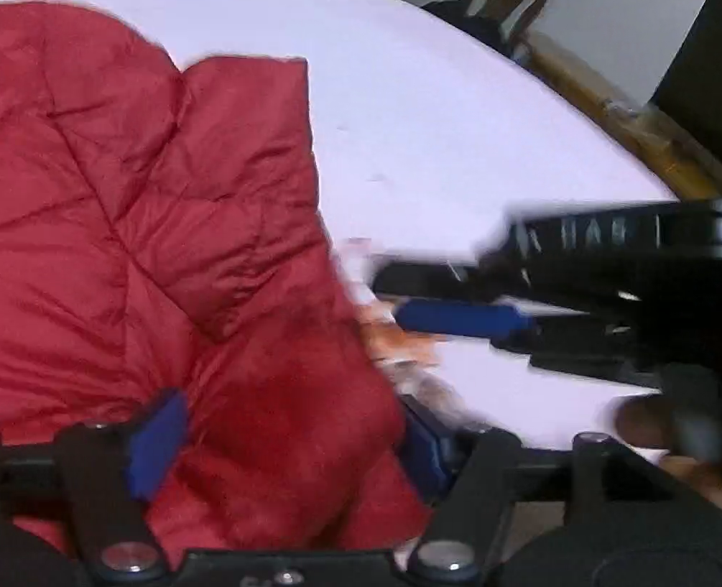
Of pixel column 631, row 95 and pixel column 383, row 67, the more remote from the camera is pixel column 631, row 95.
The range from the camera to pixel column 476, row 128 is 0.524 metres.
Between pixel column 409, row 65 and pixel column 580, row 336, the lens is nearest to pixel column 580, row 336.
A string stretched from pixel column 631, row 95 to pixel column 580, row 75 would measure 0.291 metres.
